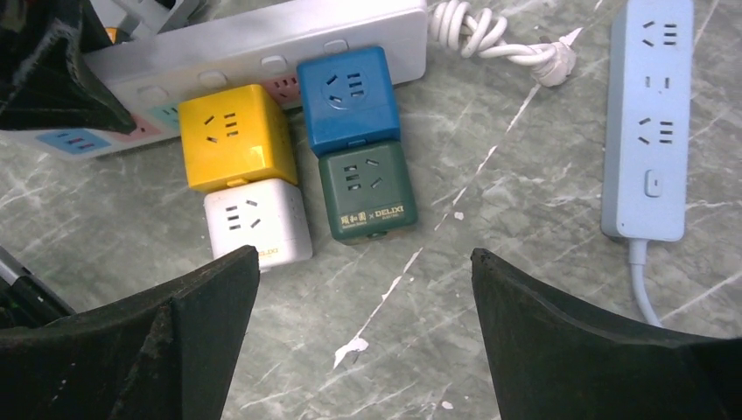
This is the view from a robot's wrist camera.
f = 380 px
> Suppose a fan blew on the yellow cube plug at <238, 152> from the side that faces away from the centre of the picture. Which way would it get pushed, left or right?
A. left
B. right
B.
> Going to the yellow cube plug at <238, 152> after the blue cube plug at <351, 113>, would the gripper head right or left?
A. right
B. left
B.
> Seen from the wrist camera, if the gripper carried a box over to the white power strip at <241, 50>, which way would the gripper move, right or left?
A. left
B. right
A.
